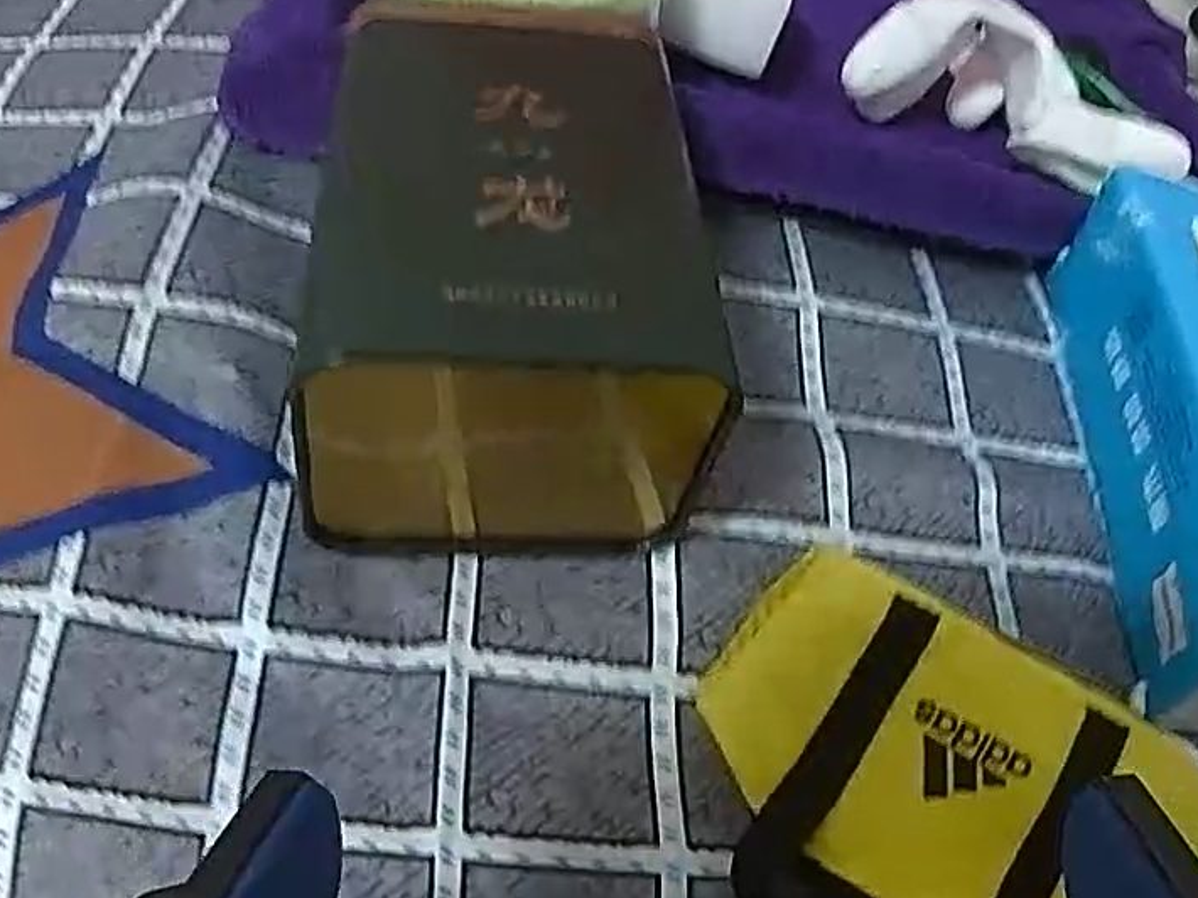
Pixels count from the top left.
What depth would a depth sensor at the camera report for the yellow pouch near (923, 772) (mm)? 195
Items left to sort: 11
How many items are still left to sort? There are 11 items left to sort.
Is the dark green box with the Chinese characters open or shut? It looks shut.
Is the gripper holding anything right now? No, its two tips are apart and nothing is held between them.
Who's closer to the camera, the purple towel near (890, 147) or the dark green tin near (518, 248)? dark green tin
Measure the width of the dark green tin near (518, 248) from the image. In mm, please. 75
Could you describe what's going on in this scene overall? Several items are spread over a grey fabric with a white grid pattern, including a dark green box with Chinese characters, a yellow Adidas item with black stripes and a blue box. An orange star shape with a blue border is on the left, and a fuzzy purple fabric with white objects on it lies at the back. Two dark gripper tips show at the bottom edge.
